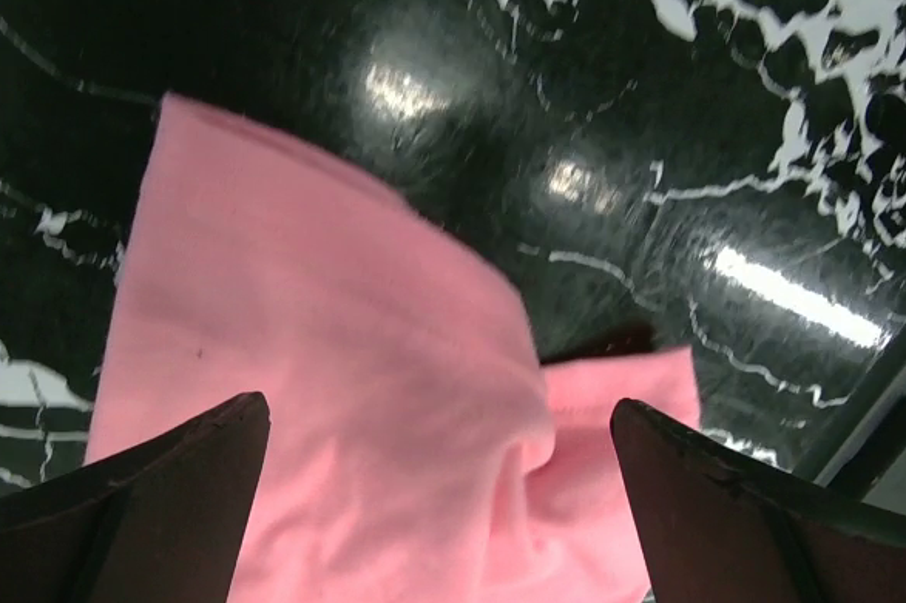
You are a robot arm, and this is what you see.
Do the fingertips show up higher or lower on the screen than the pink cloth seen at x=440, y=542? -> Higher.
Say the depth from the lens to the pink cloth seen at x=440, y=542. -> Around 7.0 in.
